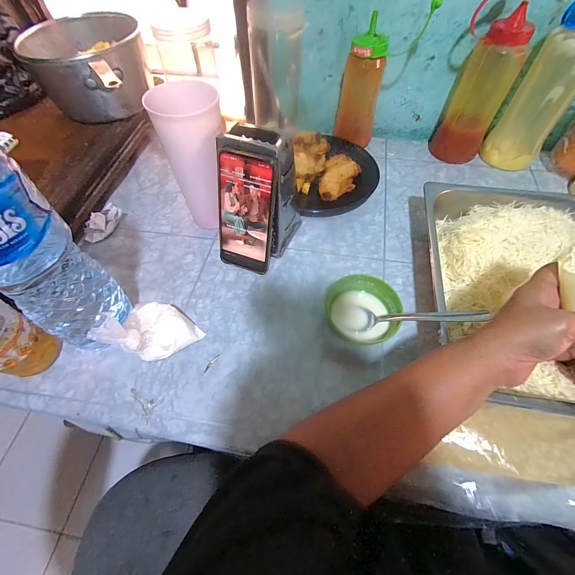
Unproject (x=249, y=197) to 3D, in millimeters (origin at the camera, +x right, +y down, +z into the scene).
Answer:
(-49, -115, 369)

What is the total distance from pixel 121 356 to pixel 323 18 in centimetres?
61.0

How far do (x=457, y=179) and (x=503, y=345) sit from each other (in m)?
0.413

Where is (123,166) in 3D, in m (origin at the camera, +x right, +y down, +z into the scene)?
(-0.312, -0.228, 0.542)

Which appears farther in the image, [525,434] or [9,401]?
[9,401]

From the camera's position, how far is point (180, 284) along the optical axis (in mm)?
429

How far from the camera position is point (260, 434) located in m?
0.328

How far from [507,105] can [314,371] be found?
587mm

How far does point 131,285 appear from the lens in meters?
0.427

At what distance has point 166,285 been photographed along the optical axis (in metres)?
0.428

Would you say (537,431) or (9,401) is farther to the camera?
(9,401)

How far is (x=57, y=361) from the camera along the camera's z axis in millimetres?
367

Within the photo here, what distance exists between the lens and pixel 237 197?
37.5cm

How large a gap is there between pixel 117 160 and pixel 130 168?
0.144 feet

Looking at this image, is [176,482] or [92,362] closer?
[92,362]

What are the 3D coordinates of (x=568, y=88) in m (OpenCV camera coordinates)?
(0.421, -0.299, 0.443)

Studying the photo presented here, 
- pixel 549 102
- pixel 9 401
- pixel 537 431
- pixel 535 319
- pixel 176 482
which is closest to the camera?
pixel 535 319

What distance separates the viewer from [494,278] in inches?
15.21

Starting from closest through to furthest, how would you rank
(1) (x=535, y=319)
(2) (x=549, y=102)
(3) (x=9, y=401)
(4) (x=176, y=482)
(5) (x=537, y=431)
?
1. (1) (x=535, y=319)
2. (5) (x=537, y=431)
3. (3) (x=9, y=401)
4. (2) (x=549, y=102)
5. (4) (x=176, y=482)

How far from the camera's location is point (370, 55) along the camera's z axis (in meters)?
0.462

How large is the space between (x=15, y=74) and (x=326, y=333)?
0.703 meters

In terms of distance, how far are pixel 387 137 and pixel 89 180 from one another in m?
0.574

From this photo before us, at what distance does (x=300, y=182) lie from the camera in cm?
51.6
